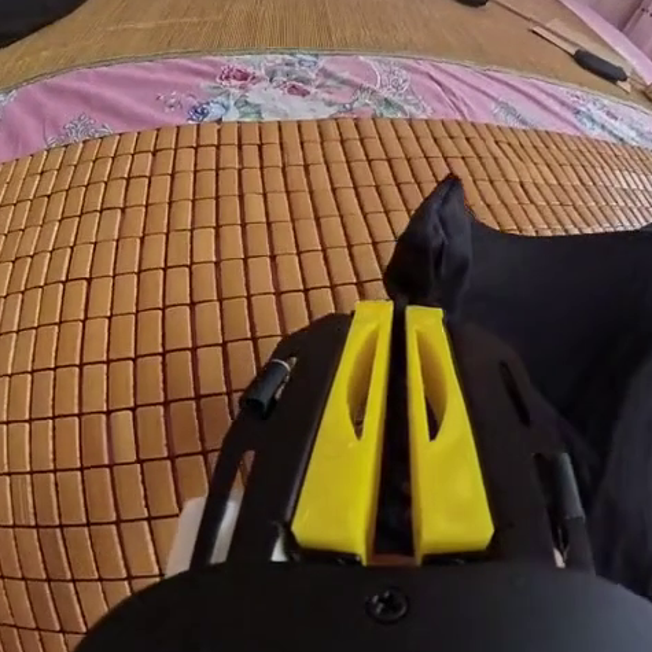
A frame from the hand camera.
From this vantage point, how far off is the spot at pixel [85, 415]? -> 0.311m
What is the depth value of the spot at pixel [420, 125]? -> 0.513m
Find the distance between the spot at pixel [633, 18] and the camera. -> 1.214m
